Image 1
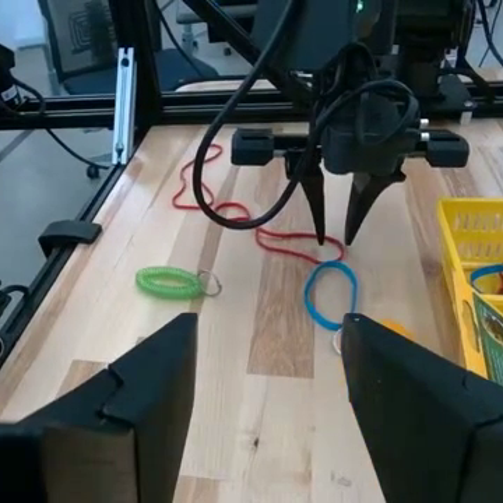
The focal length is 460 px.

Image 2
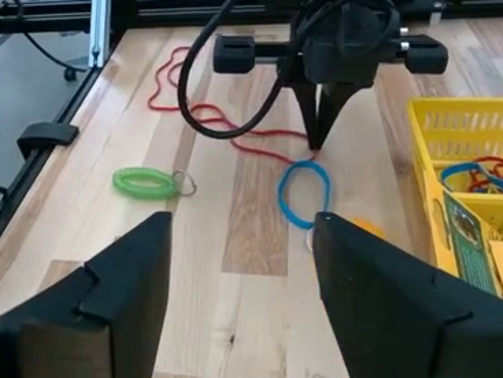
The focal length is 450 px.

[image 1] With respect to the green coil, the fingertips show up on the right side of the frame.
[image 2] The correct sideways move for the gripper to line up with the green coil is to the left.
